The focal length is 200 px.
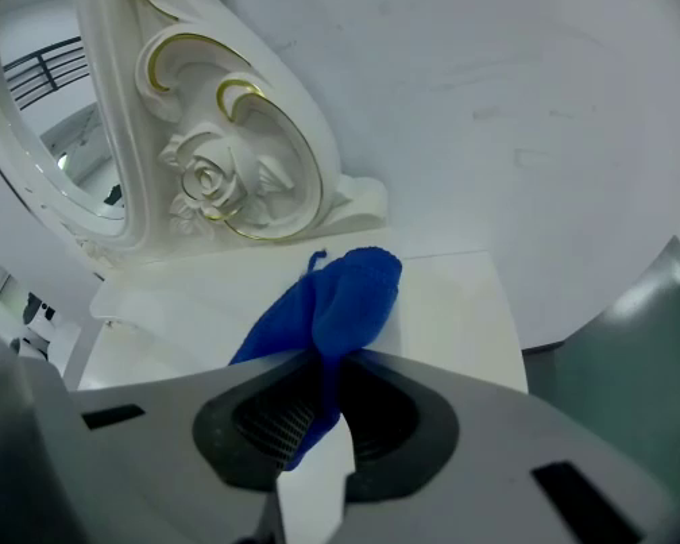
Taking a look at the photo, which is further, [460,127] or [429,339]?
[429,339]

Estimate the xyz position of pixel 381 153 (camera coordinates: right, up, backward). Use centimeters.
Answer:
(3.7, 10.2, -15.7)

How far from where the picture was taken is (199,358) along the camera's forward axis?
223 mm

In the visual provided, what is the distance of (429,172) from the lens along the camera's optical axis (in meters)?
0.166

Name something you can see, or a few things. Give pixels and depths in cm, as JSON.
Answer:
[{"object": "cloth", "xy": [332, 309], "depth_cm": 10.6}, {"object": "tabletop", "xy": [447, 317], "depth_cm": 21.4}]

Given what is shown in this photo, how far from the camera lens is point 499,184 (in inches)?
6.43

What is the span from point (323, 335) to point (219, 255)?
0.218 meters

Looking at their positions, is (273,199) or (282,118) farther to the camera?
(273,199)

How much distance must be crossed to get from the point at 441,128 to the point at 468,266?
0.558 ft

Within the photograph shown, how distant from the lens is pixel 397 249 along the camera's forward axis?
0.253 m

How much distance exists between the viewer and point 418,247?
24.7 cm

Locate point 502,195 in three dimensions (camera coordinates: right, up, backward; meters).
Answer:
(0.169, 0.075, -0.172)

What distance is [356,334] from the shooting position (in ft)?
0.344

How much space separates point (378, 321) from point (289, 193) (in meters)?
0.117

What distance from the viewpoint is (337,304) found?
107 mm

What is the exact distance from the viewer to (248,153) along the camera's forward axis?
12.3 cm

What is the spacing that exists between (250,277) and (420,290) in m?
0.201

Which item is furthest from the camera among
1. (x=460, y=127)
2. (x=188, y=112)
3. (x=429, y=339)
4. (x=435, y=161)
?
(x=429, y=339)
